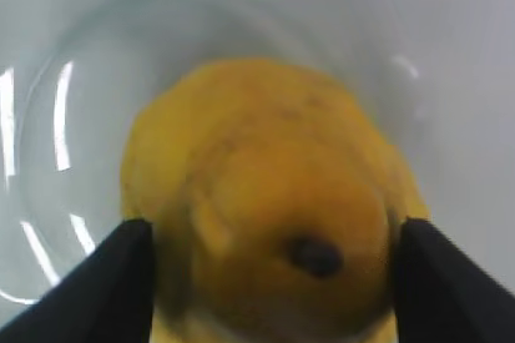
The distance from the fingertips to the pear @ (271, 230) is 21 millimeters.
